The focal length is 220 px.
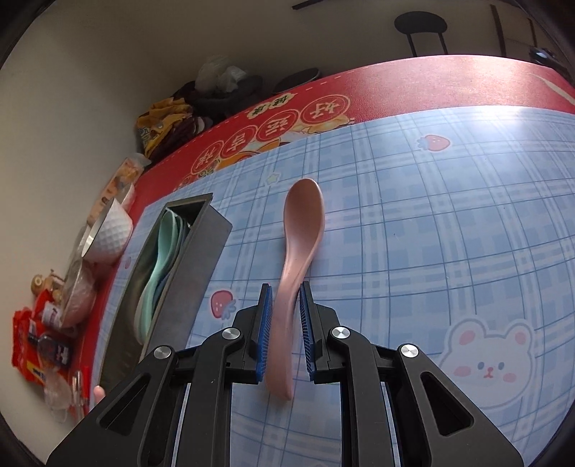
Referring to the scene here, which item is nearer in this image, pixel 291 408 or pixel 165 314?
pixel 291 408

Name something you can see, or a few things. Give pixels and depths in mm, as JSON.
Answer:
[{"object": "spoon", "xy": [300, 244], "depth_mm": 140}, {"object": "tray", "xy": [191, 266], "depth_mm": 168}]

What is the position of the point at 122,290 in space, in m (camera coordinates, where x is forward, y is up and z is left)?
(0.284, -0.084, 0.260)

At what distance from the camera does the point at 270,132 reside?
11.28 inches

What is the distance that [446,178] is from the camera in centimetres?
12.4

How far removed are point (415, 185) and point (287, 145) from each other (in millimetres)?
155

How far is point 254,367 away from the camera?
6.3 centimetres

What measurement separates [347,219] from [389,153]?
0.240ft

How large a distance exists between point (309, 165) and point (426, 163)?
0.355ft

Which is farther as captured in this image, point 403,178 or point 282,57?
point 282,57

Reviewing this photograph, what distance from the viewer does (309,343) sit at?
0.075 meters

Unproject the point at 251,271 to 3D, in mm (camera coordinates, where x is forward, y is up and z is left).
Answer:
(171, -26, 25)

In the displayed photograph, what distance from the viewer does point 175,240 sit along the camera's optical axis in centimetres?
20.3

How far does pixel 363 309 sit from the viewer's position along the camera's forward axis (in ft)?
0.378

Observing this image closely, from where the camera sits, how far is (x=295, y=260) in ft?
0.438

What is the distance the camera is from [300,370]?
113mm

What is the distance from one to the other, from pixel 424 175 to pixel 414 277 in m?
0.080

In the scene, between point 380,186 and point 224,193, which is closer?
point 380,186
